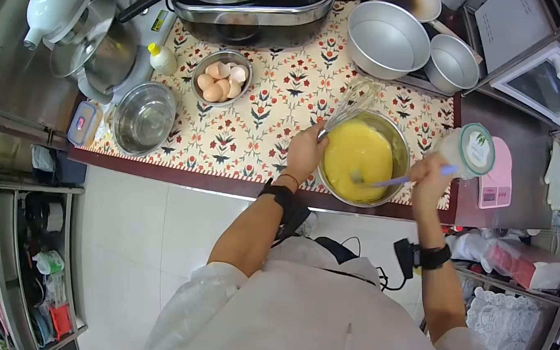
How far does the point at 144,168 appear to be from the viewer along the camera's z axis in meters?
0.595

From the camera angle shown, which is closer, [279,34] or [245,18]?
[245,18]

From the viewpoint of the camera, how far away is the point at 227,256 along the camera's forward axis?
0.315 metres

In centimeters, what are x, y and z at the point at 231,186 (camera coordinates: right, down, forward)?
(-11.5, 2.7, 59.5)

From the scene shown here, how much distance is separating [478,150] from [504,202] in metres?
0.302

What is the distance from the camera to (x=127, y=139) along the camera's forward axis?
0.557 meters

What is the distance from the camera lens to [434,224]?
0.337 metres

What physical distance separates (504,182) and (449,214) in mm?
241

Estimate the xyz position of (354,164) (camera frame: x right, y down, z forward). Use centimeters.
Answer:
(17.5, -2.5, 57.6)

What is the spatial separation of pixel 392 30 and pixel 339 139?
35.5 centimetres

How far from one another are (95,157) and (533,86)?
1.479 meters

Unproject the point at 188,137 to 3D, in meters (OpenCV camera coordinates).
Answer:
(-0.229, -0.089, 0.595)

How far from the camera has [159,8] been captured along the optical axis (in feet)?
1.878

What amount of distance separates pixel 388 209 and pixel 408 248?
0.657 feet

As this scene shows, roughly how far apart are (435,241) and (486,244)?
101.7 cm

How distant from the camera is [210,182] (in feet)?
1.950

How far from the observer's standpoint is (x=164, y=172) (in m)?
0.593

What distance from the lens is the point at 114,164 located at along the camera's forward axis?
0.593m

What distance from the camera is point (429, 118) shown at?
59.0cm
